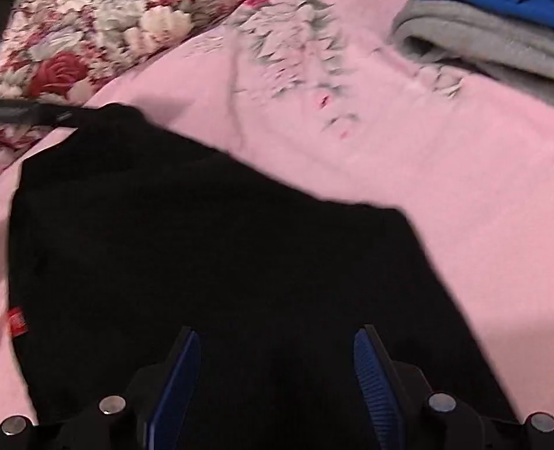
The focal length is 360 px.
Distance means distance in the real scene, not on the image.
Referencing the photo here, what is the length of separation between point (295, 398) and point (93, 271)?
0.143 meters

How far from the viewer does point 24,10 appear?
1.408 ft

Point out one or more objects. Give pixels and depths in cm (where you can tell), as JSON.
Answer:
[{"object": "small red label", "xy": [16, 317]}, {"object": "pants", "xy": [197, 272], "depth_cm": 19.6}]

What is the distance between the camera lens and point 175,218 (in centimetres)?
21.7

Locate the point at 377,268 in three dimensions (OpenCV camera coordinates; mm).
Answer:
(53, 23, 183)

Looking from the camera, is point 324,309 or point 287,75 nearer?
point 324,309

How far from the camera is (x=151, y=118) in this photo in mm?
339

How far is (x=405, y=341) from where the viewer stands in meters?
0.157

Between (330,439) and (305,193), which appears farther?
(305,193)

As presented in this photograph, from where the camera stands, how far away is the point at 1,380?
18.5 centimetres

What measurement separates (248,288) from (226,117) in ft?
0.582

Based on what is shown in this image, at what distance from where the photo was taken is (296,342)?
165 mm

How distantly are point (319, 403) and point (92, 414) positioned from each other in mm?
108

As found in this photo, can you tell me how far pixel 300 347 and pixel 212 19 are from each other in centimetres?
47.4

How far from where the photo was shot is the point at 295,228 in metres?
0.204

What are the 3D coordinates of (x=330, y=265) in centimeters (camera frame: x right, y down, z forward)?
(2.8, 2.1, 18.8)

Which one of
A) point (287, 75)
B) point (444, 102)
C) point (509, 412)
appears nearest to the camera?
point (509, 412)

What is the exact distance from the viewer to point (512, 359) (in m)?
0.144
